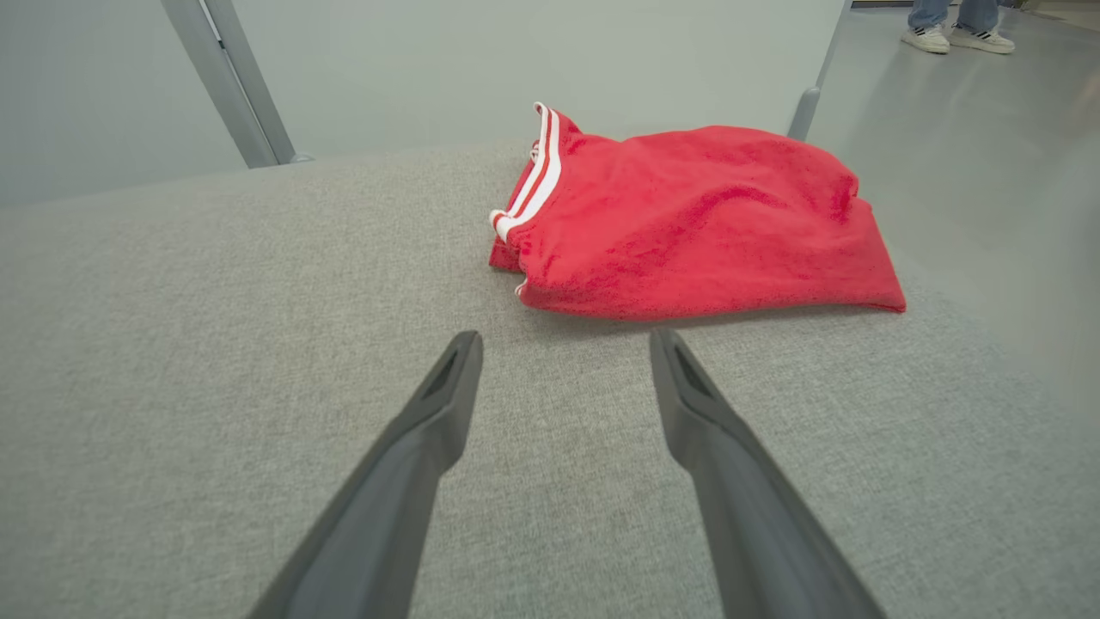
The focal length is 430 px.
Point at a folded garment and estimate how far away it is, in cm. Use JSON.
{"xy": [687, 223], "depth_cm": 21.0}
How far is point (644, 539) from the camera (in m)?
0.140
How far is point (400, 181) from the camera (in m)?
0.292
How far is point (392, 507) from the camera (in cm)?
6.5
